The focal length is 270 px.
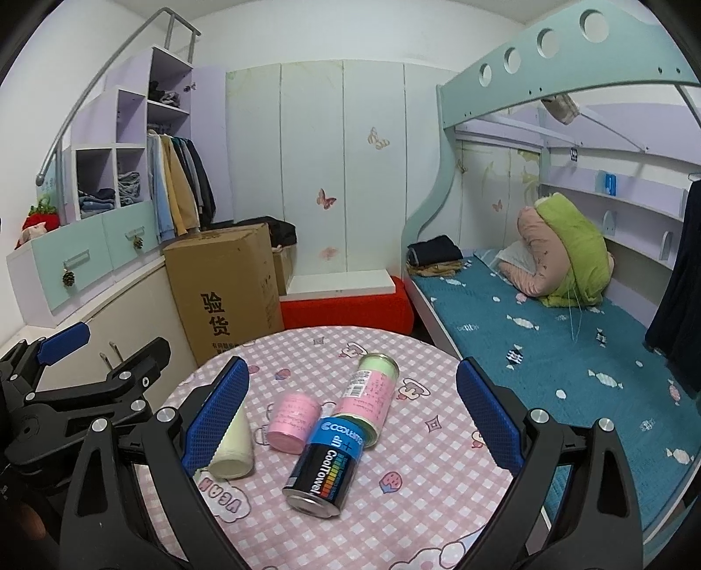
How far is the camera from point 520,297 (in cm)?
125.4

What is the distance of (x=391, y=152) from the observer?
1553 mm

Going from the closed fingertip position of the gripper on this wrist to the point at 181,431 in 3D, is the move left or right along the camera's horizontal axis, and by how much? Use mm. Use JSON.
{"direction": "left", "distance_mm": 54}

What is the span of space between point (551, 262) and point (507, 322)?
0.428 metres

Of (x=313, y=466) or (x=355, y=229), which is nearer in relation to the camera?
(x=313, y=466)

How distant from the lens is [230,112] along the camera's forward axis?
1.367 metres

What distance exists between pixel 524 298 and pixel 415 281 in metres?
0.648

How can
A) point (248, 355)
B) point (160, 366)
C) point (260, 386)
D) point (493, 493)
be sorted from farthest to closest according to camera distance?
point (248, 355), point (260, 386), point (493, 493), point (160, 366)

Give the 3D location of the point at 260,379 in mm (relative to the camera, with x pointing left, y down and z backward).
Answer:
(161, 170, -450)

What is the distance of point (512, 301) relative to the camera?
1.221 metres

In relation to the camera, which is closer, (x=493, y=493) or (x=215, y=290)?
(x=493, y=493)

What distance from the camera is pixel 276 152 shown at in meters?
1.509

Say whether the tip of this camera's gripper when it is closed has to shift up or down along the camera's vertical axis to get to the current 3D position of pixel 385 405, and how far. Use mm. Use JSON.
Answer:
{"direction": "down", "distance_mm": 122}

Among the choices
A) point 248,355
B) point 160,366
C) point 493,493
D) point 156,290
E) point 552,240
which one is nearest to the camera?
point 160,366

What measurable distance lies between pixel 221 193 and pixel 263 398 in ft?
4.967

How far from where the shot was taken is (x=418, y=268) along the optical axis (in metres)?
1.581

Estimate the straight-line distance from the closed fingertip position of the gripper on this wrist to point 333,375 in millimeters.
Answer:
352

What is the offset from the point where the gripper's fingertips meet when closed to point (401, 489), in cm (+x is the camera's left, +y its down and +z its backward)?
(-5.9, 20.4, -11.9)

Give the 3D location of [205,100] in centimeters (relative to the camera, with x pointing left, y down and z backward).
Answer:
(92.6, -118.1, -124.8)

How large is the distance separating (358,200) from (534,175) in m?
1.404

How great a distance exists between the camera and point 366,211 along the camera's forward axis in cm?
169.4

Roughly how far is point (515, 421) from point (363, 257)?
5.764ft

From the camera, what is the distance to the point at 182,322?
1133 mm

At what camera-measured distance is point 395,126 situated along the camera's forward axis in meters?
1.488

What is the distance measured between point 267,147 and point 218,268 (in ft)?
3.038

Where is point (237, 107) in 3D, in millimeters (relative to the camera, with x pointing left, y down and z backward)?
(726, -1147, -1359)

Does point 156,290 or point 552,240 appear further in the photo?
point 552,240
